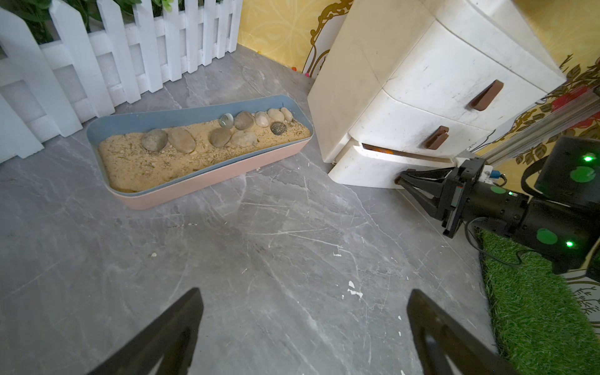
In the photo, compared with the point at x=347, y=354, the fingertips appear higher.
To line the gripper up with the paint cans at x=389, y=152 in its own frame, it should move 147mm right and 29mm down.
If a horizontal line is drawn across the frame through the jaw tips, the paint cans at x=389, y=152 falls above it.
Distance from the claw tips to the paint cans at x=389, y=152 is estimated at 311mm.
